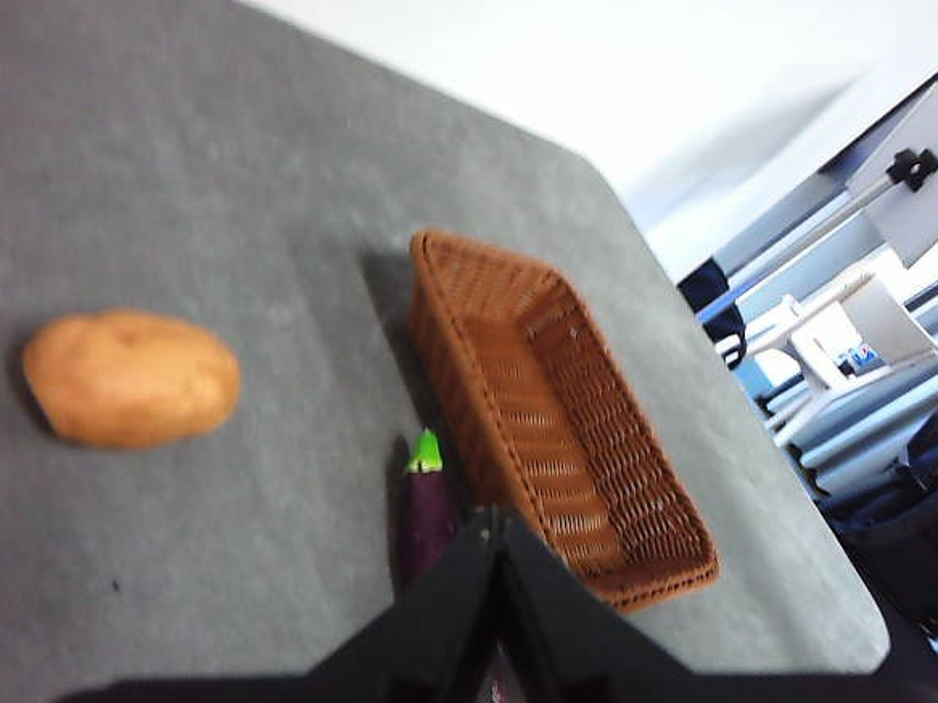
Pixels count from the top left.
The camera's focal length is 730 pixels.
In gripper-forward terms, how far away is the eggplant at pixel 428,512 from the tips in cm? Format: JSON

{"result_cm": 24.7}

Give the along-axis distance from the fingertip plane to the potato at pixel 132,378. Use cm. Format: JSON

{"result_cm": 17.2}

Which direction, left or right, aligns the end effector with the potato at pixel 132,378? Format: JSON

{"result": "left"}

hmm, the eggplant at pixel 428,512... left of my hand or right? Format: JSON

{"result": "left"}

